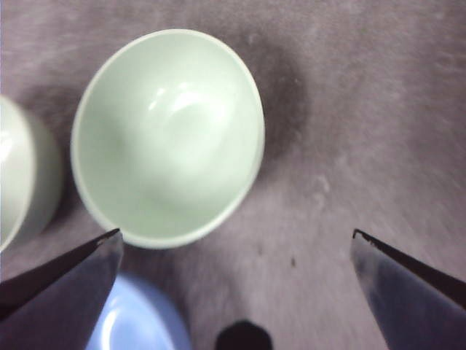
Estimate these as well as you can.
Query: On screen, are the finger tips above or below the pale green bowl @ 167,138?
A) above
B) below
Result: B) below
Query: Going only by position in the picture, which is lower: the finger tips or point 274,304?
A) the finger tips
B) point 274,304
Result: B) point 274,304
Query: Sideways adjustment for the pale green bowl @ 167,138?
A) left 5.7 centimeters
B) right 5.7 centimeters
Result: A) left 5.7 centimeters
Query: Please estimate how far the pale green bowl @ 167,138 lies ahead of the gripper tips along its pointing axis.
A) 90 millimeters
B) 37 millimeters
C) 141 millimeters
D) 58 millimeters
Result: C) 141 millimeters
